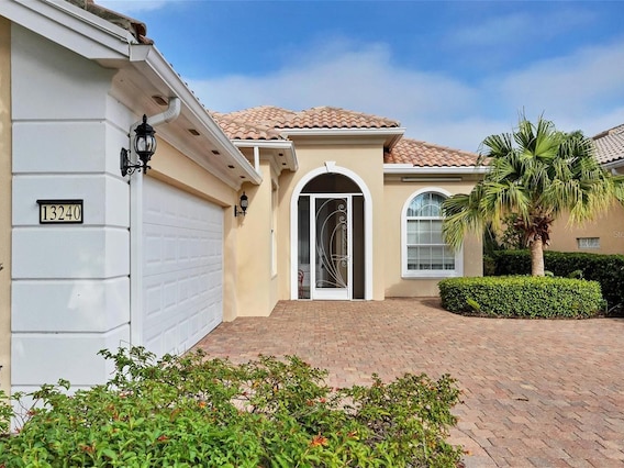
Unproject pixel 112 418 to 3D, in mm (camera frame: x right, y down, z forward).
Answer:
(-1066, 983, 2491)

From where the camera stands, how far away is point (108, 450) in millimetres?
2054

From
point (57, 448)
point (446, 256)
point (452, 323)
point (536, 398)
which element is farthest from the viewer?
point (446, 256)

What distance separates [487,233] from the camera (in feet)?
58.9

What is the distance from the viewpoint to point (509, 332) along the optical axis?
363 inches

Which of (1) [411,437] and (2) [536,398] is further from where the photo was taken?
(2) [536,398]

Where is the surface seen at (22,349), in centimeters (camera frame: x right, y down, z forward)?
(-248, 99, 398)

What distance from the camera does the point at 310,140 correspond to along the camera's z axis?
13.4m

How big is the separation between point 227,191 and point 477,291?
621cm

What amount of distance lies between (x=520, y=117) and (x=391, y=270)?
5622 millimetres

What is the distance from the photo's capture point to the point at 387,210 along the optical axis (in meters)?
14.5

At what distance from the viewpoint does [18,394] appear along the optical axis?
2.90 m

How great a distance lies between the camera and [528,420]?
4669 millimetres

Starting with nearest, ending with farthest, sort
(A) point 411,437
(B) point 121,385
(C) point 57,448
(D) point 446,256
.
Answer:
(C) point 57,448
(A) point 411,437
(B) point 121,385
(D) point 446,256

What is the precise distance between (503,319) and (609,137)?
1320cm

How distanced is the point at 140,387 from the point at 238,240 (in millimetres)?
7851

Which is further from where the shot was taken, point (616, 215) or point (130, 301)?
point (616, 215)

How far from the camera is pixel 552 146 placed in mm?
11001

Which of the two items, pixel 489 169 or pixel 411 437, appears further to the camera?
pixel 489 169

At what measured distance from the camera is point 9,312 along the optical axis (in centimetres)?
399

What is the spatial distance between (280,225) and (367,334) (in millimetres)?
5417

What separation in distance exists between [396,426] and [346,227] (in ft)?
35.8

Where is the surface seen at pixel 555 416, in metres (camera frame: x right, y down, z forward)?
(2.43, 1.83, 4.76)
